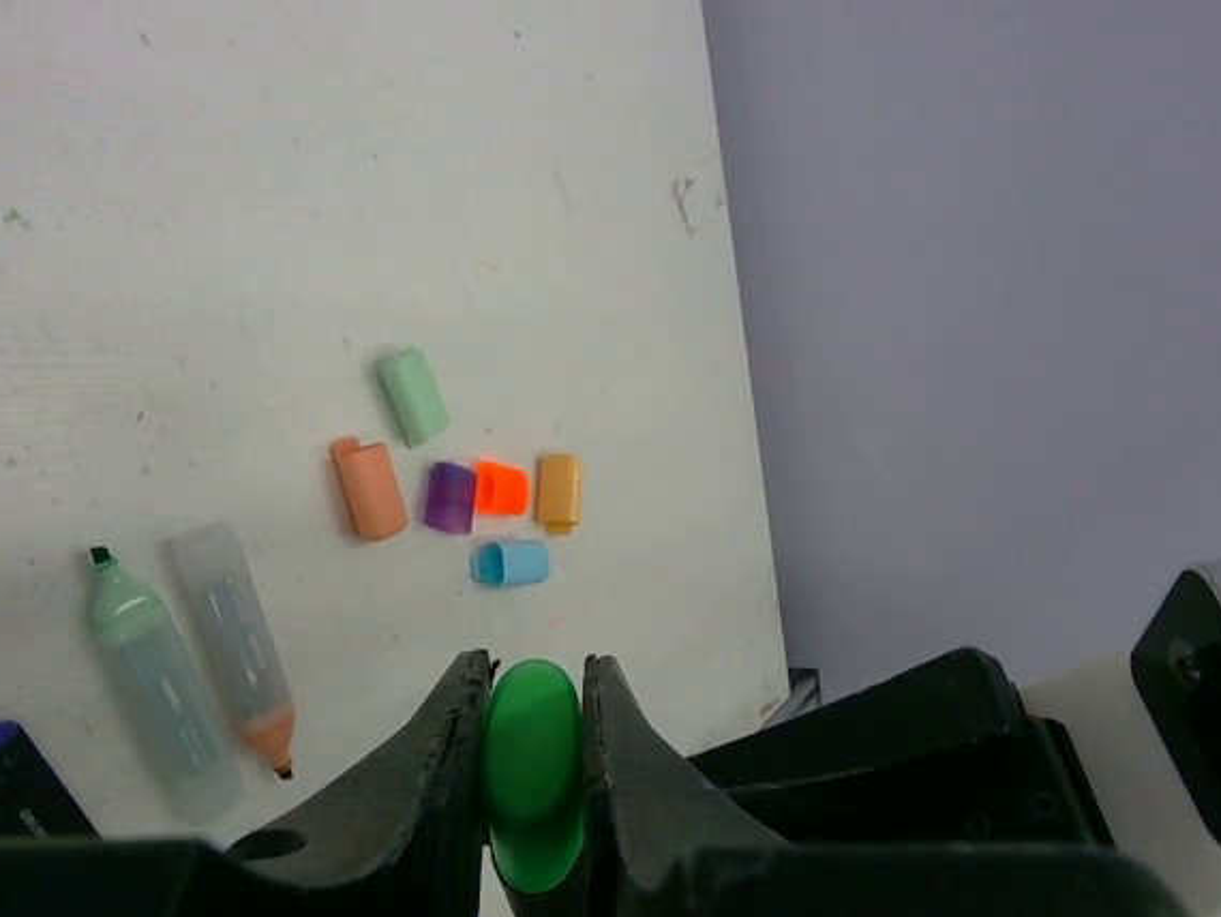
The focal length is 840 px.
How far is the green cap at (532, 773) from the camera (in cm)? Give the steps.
True size ≈ 3.3 cm
Opposite edges: (530, 660), (536, 892)
Apparent size = √((536 - 530)² + (892 - 660)²) = 232 px
Depth = focal length · true size / apparent size = 840 · 3.3 / 232 = 11.9 cm
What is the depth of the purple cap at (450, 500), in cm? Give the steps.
True size ≈ 3.3 cm
Opposite edges: (447, 531), (454, 463)
Apparent size = √((454 - 447)² + (531 - 463)²) = 68 px
Depth = focal length · true size / apparent size = 840 · 3.3 / 68 = 40.8 cm
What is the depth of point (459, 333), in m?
0.428
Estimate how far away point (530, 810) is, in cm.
11.6
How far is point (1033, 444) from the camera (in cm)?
68.4
